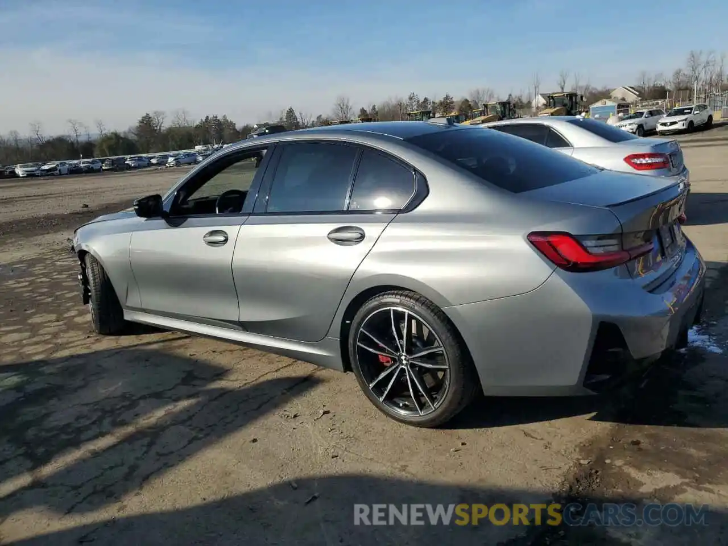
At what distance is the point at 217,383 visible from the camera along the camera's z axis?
3.89 m

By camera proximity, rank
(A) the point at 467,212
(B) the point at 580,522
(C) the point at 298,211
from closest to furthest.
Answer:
(B) the point at 580,522 < (A) the point at 467,212 < (C) the point at 298,211

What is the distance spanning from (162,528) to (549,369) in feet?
5.99

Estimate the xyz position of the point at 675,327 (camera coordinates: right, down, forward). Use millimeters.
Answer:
(1461, 255, 2730)

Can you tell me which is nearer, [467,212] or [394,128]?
[467,212]

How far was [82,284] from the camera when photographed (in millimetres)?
5129

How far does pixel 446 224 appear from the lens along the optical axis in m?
2.85

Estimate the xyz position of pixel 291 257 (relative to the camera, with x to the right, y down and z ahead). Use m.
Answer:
(-0.42, -0.09, 3.36)

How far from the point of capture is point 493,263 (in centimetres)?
266

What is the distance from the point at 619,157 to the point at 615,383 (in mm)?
5016

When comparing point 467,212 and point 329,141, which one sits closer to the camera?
point 467,212

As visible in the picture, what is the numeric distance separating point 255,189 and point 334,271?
968 millimetres

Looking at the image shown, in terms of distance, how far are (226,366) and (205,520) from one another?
1732 mm

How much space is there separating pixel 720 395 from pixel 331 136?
260 cm

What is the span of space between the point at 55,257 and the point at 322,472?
7.87 meters

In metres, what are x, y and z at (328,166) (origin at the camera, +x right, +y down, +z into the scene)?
(-0.21, -0.63, 3.45)

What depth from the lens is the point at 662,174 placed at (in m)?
6.74

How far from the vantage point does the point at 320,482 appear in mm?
2725

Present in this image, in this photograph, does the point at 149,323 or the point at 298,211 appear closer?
the point at 298,211

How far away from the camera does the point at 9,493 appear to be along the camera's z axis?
283 cm

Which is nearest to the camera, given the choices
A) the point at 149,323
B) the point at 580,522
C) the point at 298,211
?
the point at 580,522

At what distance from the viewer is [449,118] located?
4020 mm

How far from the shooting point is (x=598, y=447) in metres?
2.80
